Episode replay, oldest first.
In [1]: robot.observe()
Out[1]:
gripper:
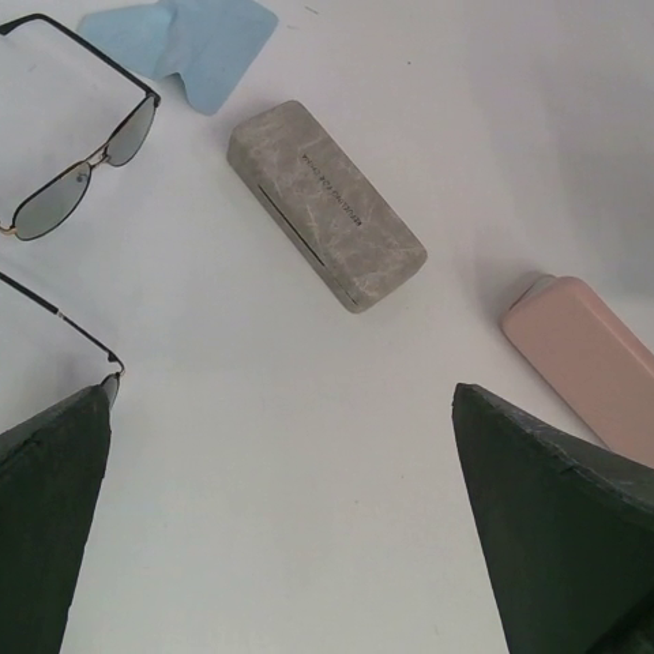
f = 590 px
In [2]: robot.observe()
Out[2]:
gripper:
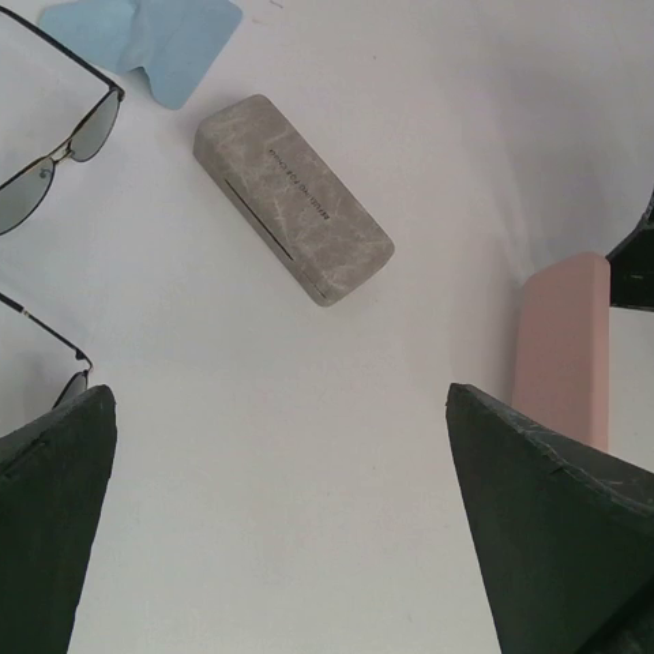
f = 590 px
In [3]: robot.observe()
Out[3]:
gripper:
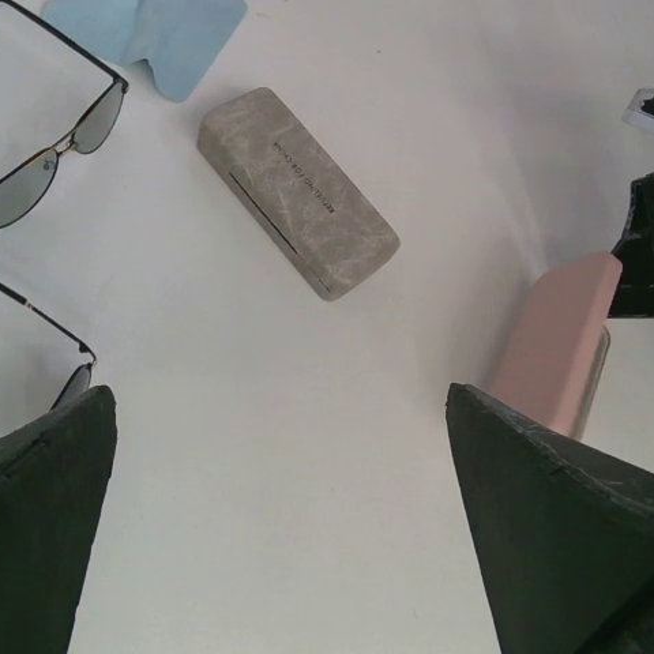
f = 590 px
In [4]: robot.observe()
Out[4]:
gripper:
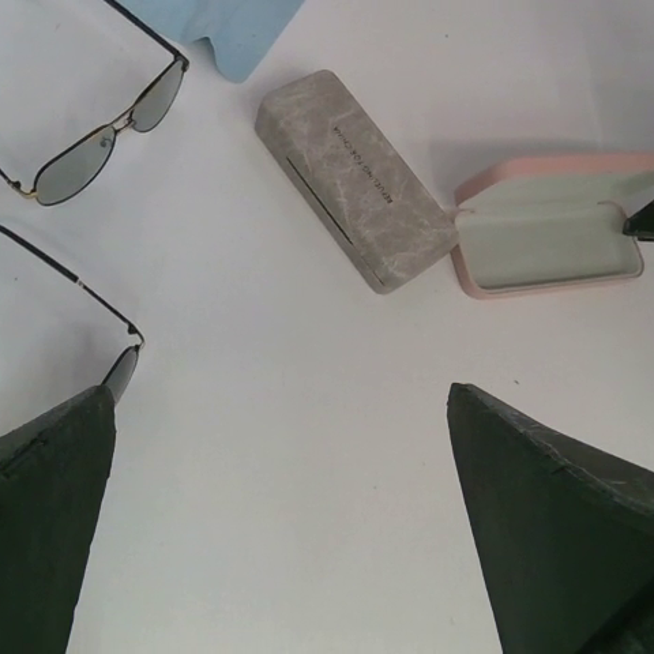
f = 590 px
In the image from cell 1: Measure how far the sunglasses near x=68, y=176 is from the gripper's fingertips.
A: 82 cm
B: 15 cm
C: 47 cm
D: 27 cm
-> D
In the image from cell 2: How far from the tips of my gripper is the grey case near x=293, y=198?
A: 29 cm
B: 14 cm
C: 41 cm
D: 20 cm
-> A
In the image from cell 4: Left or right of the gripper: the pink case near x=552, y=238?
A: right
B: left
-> A
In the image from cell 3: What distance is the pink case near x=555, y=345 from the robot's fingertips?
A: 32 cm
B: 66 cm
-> A
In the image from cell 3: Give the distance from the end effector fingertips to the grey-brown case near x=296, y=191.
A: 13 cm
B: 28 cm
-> B
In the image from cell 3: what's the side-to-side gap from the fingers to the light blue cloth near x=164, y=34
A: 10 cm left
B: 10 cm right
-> A
